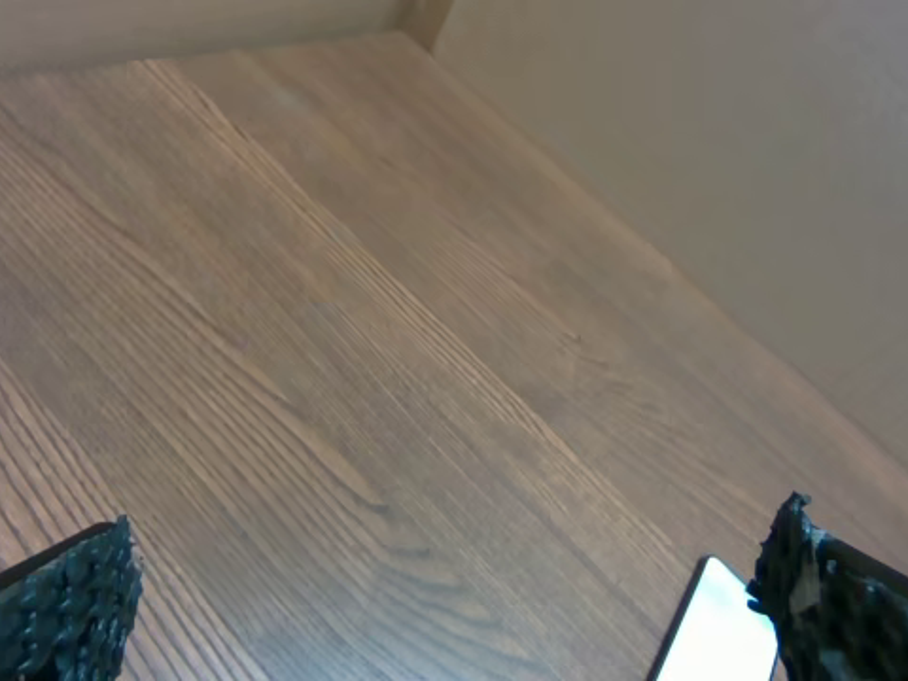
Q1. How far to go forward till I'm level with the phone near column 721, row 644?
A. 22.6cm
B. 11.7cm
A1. A

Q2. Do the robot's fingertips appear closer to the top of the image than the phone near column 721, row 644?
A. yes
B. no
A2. A

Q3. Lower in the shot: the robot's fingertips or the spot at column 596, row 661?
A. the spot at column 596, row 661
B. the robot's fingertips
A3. A

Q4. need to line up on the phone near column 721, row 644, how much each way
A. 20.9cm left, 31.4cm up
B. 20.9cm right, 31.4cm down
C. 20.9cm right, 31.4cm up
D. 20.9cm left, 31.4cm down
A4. B

